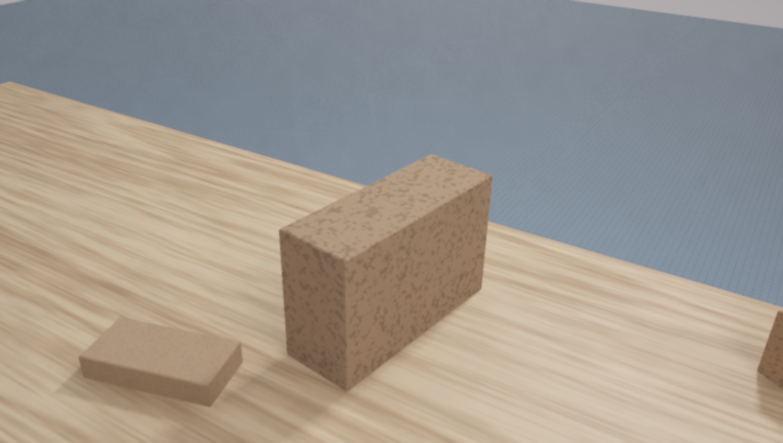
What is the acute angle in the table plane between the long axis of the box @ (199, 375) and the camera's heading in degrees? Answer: 75
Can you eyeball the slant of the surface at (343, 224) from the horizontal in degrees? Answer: 0
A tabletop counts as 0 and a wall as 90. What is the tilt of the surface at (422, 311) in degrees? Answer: 90
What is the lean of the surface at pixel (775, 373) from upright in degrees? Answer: 0
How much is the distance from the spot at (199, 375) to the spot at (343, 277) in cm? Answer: 10.8
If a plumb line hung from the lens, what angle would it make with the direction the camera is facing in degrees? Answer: 61
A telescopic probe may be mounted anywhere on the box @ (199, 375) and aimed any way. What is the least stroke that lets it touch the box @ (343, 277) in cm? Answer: 2.8
